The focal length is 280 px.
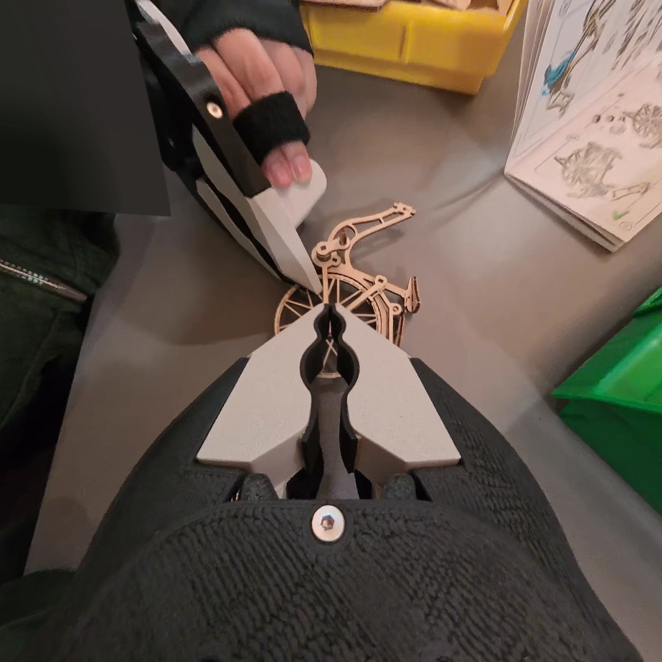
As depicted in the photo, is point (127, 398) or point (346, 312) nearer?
point (346, 312)

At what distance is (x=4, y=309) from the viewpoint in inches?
6.00

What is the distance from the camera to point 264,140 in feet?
0.451

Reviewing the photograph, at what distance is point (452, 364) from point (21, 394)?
267 millimetres

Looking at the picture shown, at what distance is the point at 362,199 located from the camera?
0.209 m

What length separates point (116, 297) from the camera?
20.8 centimetres

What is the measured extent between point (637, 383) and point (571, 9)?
0.181m

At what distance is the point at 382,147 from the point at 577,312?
0.180 meters

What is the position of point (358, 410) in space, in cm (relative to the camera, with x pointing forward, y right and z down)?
(7.7, 0.8, 2.2)

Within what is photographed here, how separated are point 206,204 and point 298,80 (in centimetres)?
9.3

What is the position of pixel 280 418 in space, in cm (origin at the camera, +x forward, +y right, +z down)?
(7.5, -1.4, 2.4)

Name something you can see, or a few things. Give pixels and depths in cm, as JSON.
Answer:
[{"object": "grey table", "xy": [448, 340], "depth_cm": 17.5}, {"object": "yellow plastic bin", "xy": [394, 32], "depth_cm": 19.1}, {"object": "green plastic bin", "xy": [615, 401], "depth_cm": 10.3}, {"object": "open white instruction booklet", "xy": [591, 143], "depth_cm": 19.3}]

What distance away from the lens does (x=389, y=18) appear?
0.185 metres

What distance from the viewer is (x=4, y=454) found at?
18.1cm

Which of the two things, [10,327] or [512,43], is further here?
[512,43]

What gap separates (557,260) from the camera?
181 mm

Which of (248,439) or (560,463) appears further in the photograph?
(560,463)

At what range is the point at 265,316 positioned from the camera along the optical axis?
0.192m
